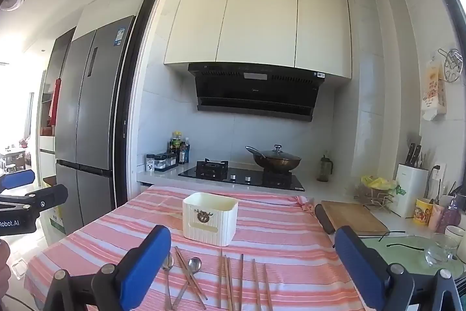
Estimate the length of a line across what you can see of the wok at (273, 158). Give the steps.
True span: about 30.0 cm
Edge pixels: (253, 158), (301, 158)
Apparent span = 301 - 253 = 48 px
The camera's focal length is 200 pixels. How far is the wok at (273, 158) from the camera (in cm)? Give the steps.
Depth = focal length * true span / apparent span = 200 * 30.0 / 48 = 125.0 cm
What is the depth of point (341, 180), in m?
1.19
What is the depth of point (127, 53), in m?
0.88
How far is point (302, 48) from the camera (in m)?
1.07
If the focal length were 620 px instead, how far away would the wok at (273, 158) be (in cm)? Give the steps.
Depth = focal length * true span / apparent span = 620 * 30.0 / 48 = 387.5 cm
